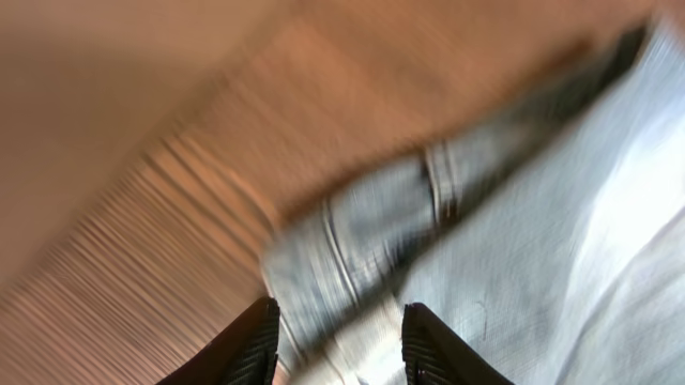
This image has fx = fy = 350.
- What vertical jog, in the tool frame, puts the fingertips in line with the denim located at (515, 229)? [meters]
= 0.041 down
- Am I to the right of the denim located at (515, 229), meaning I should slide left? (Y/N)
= N
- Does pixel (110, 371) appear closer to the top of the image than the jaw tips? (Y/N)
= N
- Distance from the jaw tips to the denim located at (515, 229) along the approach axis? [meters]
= 0.110
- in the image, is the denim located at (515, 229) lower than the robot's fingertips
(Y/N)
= N
